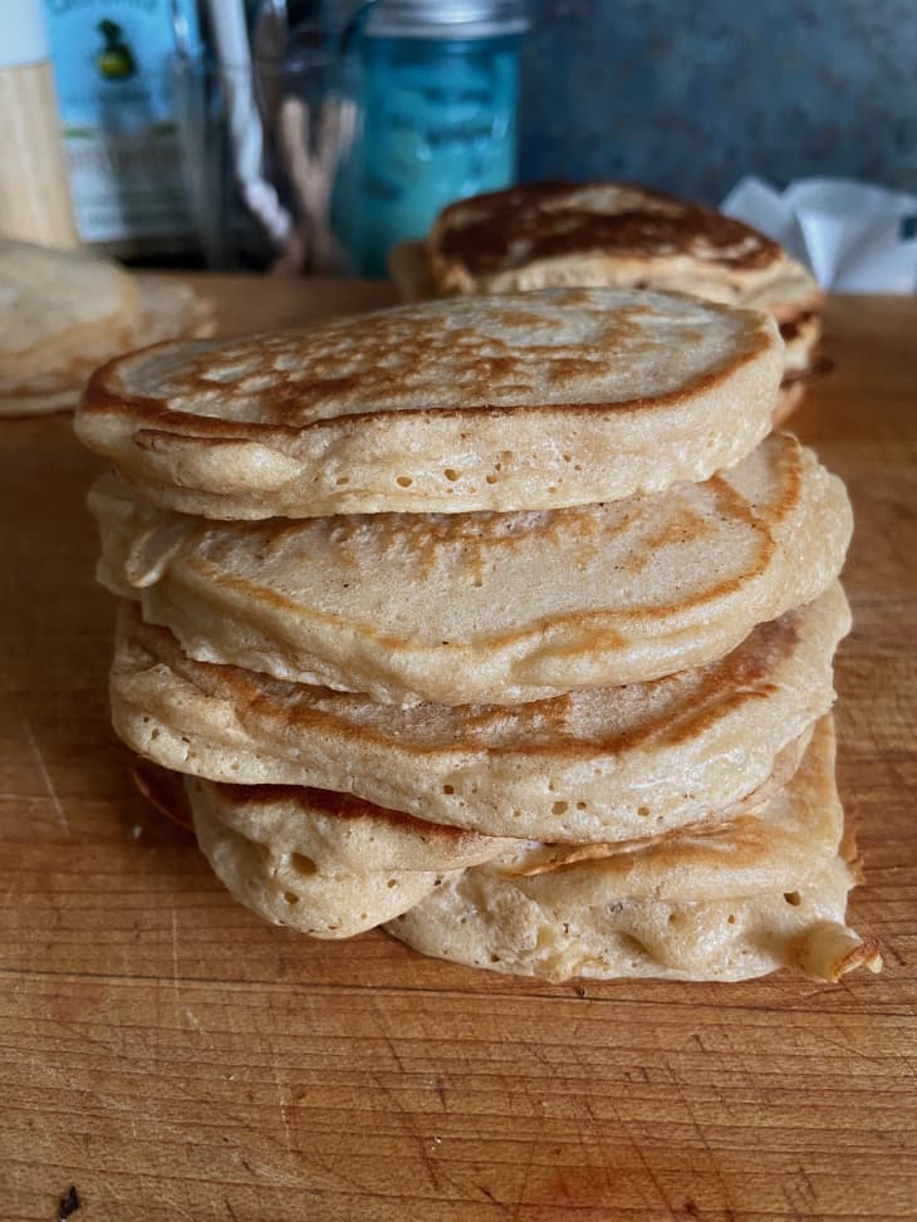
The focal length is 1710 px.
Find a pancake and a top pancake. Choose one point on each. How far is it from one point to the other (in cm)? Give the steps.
Pancake: pixel (486, 585), depth ≈ 24.8 cm
Top pancake: pixel (444, 405), depth ≈ 25.7 cm
Offset across the image ≈ 2.8 cm
Depth offset = 25.7 - 24.8 = 0.9 cm
Straight-line distance = √(offset across the image² + depth offset²) = √(2.8² + 0.9²) = 2.9 cm
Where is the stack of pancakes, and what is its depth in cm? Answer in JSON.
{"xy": [491, 628], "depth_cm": 24.2}
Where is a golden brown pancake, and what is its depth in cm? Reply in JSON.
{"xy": [494, 746], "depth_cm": 24.6}
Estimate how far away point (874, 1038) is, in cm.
25.4
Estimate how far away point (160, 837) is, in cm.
29.1
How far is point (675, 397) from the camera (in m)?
0.257
